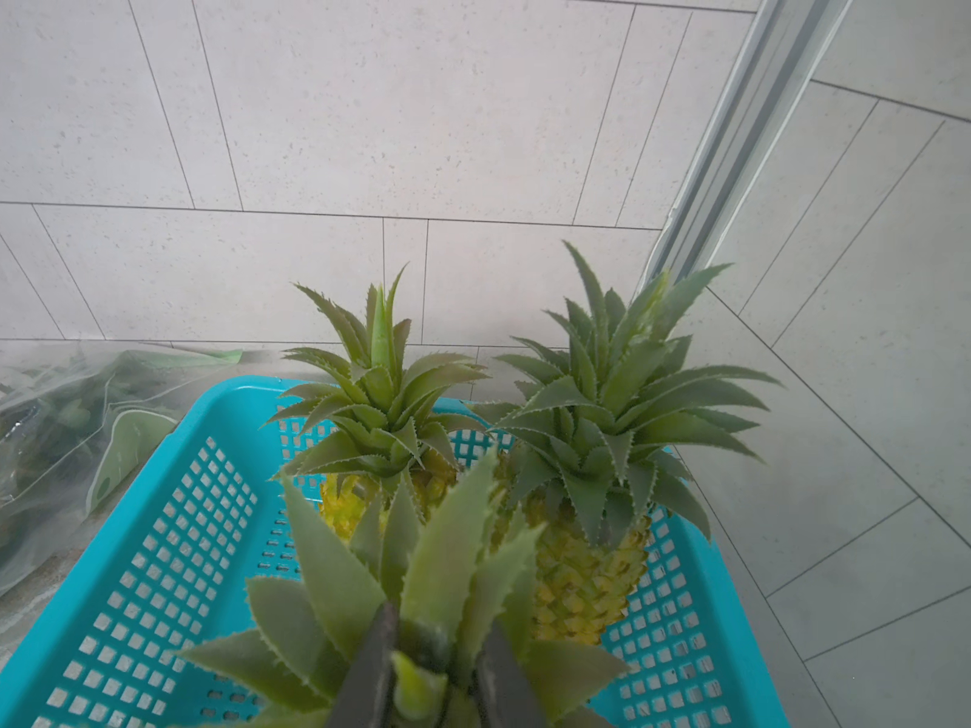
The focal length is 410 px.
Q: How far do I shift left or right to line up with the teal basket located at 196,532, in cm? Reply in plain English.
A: The lateral shift required before the jaws line up with the teal basket located at 196,532 is 17.6 centimetres left.
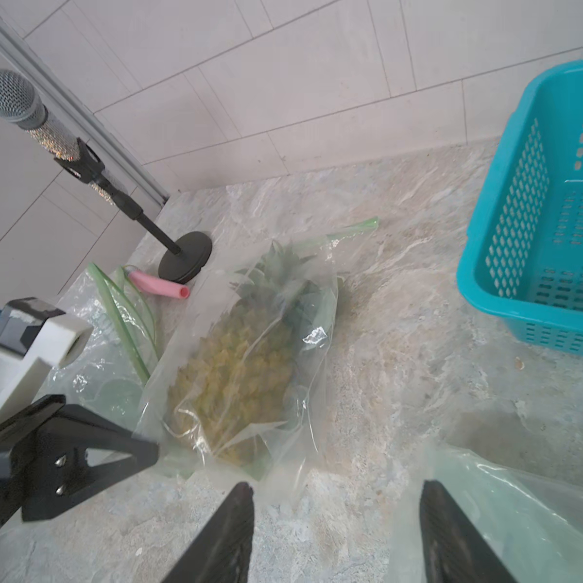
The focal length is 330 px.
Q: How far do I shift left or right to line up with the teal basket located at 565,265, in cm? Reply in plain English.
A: The lateral shift required before the jaws line up with the teal basket located at 565,265 is 22.8 centimetres right.
